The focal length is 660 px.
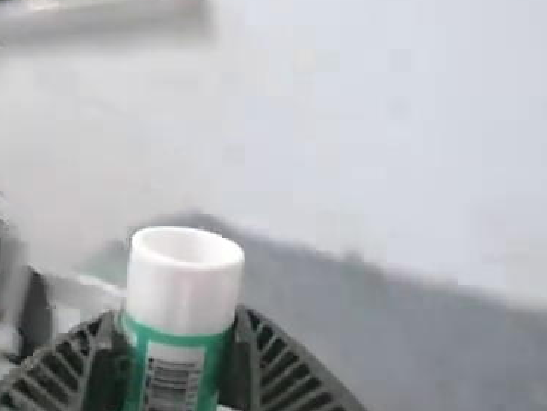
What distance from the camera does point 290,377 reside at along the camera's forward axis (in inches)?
4.22

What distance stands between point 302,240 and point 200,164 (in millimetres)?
160

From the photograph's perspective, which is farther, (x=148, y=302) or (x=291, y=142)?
(x=291, y=142)

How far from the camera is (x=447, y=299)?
1.806 feet

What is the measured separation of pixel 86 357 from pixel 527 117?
17.59 inches

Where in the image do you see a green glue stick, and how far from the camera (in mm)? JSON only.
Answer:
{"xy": [166, 404], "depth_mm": 118}

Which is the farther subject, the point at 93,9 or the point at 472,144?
the point at 93,9

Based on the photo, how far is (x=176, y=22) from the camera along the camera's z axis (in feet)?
2.31

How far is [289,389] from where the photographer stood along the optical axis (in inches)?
4.10

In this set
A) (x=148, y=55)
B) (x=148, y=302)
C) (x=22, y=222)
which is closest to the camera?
(x=148, y=302)

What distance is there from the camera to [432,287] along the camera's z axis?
570 mm

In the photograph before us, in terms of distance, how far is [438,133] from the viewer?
54.7cm

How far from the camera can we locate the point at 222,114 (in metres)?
0.71

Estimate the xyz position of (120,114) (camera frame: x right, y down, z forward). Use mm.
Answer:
(-197, -118, 844)

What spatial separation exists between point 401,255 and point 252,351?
0.52 metres

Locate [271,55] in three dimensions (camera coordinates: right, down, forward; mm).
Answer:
(-2, -143, 633)

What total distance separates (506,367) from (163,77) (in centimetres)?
48.0

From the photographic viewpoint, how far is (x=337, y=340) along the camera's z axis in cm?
52.4
